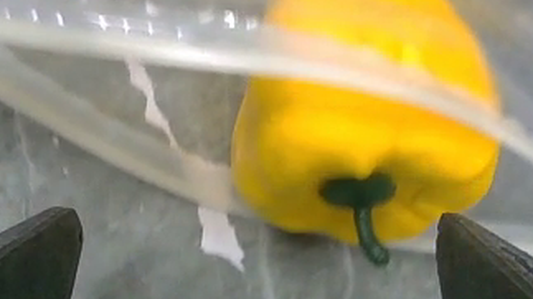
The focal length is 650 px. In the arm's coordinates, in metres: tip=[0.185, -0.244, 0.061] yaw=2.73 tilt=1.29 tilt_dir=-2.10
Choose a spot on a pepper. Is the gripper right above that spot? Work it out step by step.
Pepper: at (365, 108)
Spot straight below the gripper: (222, 276)
Gap right in the image: about 0.013 m
Gap up in the image: about 0.026 m
Image right, in the arm's axes = (cos(yaw), sin(yaw)) = (cos(2.73), sin(2.73)) = (-0.916, 0.400)
Image up, in the arm's axes = (-sin(yaw), cos(yaw)) = (-0.400, -0.916)
Move = gap right * image right + gap up * image up = 0.013 * (-0.916, 0.400) + 0.026 * (-0.400, -0.916) = (-0.022, -0.019) m
Target = tip + move = (0.185, -0.244) + (-0.022, -0.019) = (0.163, -0.263) m
Distance to move = sqrt((-0.022)^2 + (-0.019)^2) = 0.029 m
Lined up (within 0.02 m)? 0.029 >= 0.02, so no
